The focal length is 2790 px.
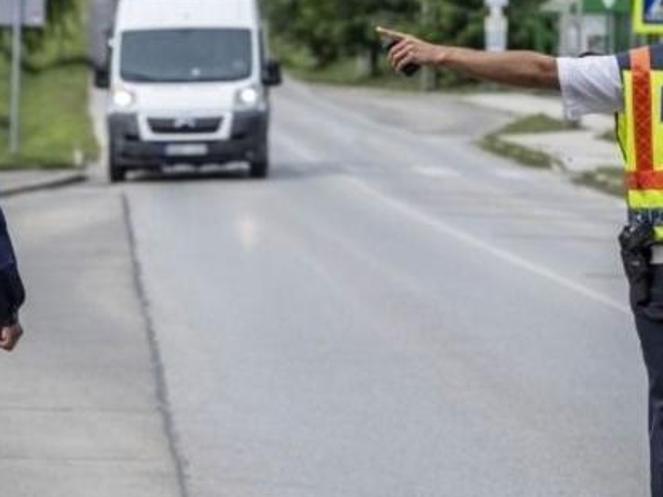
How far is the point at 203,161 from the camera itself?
3692 cm

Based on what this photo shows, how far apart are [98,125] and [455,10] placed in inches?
948

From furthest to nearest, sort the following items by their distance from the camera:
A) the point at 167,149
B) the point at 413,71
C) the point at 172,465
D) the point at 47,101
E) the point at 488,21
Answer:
the point at 47,101, the point at 488,21, the point at 167,149, the point at 172,465, the point at 413,71

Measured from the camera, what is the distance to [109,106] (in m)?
36.9

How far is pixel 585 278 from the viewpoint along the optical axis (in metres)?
21.2

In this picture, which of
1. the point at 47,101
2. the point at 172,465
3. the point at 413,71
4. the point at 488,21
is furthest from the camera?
the point at 47,101

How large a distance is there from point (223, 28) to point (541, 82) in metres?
30.1

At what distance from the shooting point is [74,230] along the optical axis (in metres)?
27.0

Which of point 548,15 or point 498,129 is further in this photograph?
point 548,15

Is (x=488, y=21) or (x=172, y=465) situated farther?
(x=488, y=21)

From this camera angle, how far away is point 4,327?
7.04m

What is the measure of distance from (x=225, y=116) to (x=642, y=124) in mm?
29354

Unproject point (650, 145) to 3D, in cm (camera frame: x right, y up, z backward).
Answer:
(85, 28, -744)

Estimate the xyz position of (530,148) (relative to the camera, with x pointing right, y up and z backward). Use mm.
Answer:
(3390, 1709, -47646)

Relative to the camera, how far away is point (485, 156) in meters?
47.2

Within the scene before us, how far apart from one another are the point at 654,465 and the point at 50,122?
47.3 metres

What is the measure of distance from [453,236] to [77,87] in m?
44.6

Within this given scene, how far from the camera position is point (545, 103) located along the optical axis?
67.0 m

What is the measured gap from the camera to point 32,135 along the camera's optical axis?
5013cm

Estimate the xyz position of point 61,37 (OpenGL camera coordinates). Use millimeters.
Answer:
(-7007, 5487, -72318)

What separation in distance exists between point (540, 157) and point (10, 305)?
125 ft

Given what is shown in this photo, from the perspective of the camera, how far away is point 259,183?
36.5 m

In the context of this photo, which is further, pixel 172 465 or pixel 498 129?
pixel 498 129
